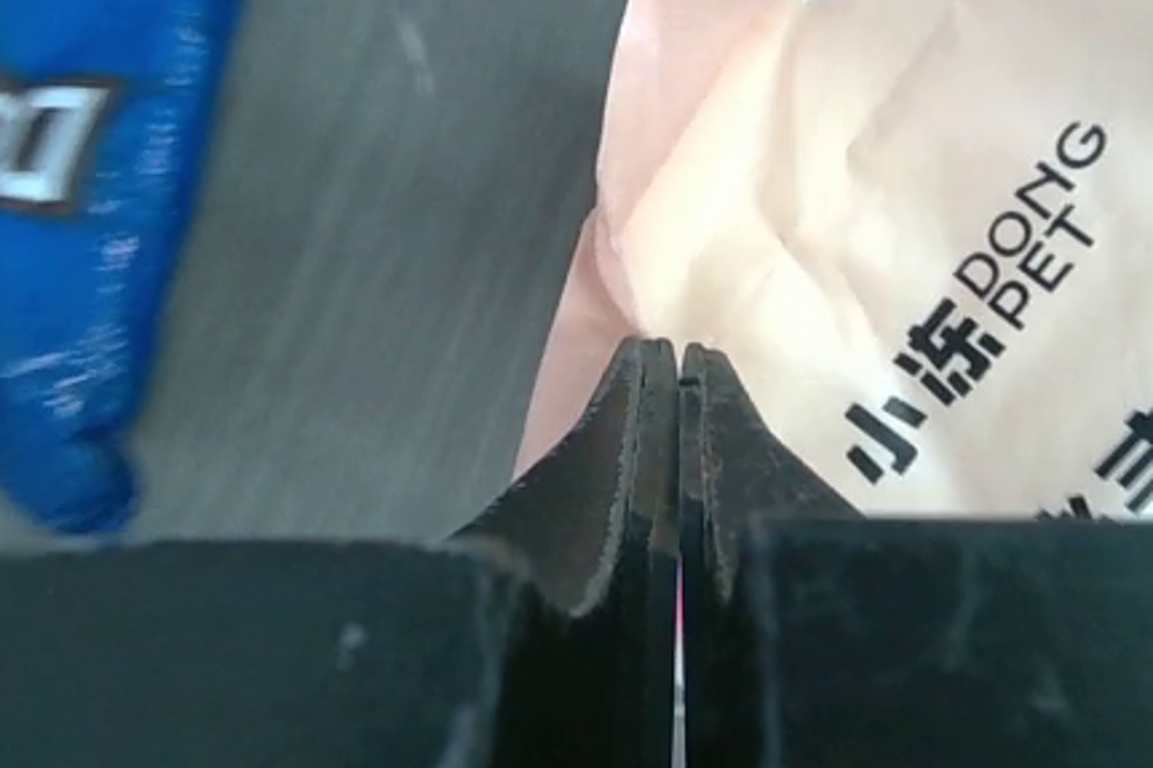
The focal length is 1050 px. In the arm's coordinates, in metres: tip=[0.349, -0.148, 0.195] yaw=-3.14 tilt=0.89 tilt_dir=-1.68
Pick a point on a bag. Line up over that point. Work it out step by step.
Bag: pixel (1017, 180)
Where the gripper would land: (604, 295)
Error right in the image ≈ 0.054 m
Error up in the image ≈ 0.027 m
Image right, in the arm's axes = (cos(yaw), sin(yaw)) = (cos(-3.14), sin(-3.14)) = (-1.000, -0.002)
Image up, in the arm's axes = (-sin(yaw), cos(yaw)) = (0.002, -1.000)
Move = error right × image right + error up × image up = 0.054 × (-1.000, -0.002) + 0.027 × (0.002, -1.000) = (-0.054, -0.027) m
Goal = tip + move = (0.349, -0.148) + (-0.054, -0.027) = (0.295, -0.175) m
Distance to move = √((-0.054)² + (-0.027)²) = 0.060 m
Lined up before moving (within 0.02 m)? 0.060 ≥ 0.02, so no
